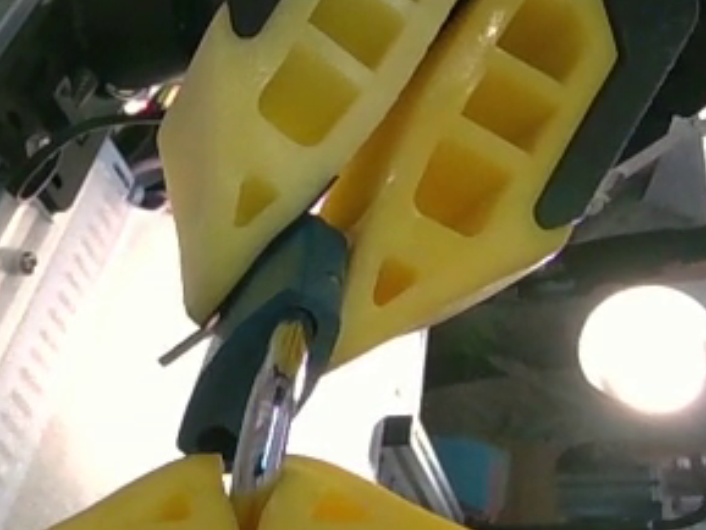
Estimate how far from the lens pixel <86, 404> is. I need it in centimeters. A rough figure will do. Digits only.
44

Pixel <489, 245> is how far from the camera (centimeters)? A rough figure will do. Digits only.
12

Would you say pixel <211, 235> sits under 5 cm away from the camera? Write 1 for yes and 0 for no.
0

